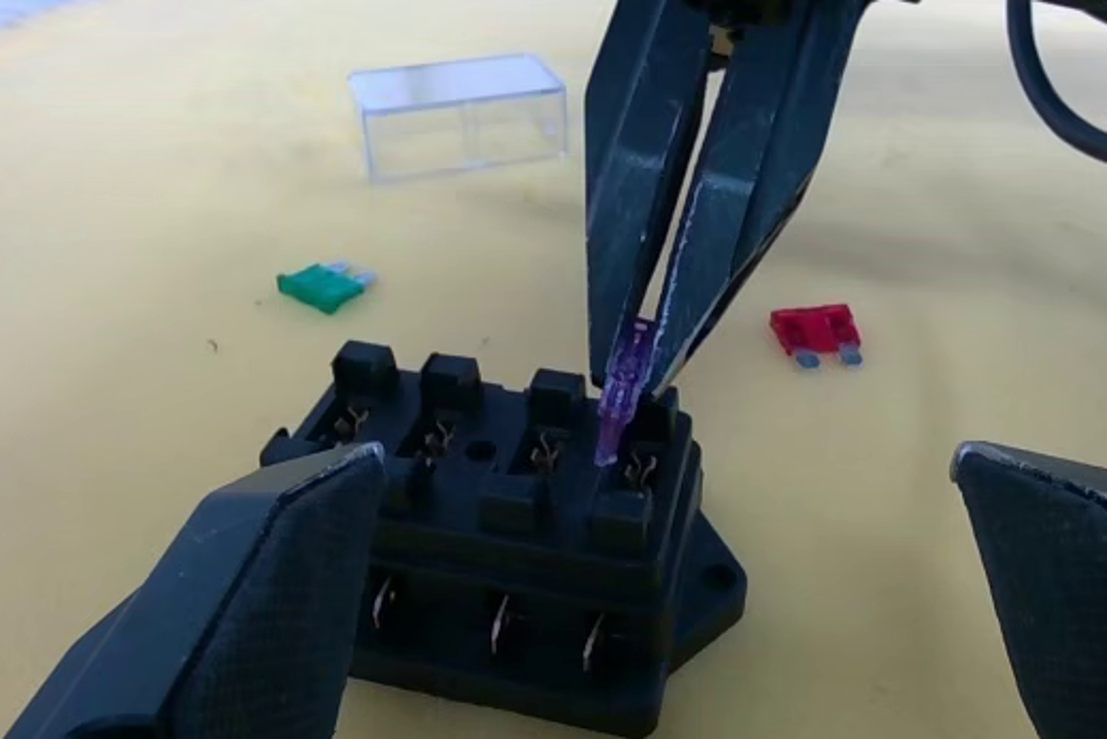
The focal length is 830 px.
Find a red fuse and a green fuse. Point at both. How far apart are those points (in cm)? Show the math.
Red fuse: at (818, 329), depth ≈ 20.7 cm
Green fuse: at (318, 286), depth ≈ 22.2 cm
Gap in the image plane ≈ 13.0 cm
Depth gap = 22.2 - 20.7 = 1.5 cm
Straight-line distance = √(gap in the image plane² + depth gap²) = √(13.0² + 1.5²) = 13.1 cm
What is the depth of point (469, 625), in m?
0.134
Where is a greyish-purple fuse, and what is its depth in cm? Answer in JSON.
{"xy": [626, 397], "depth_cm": 12.3}
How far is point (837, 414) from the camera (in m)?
0.186
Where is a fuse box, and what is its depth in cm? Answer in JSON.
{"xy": [505, 535], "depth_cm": 12.2}
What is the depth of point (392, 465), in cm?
12.8
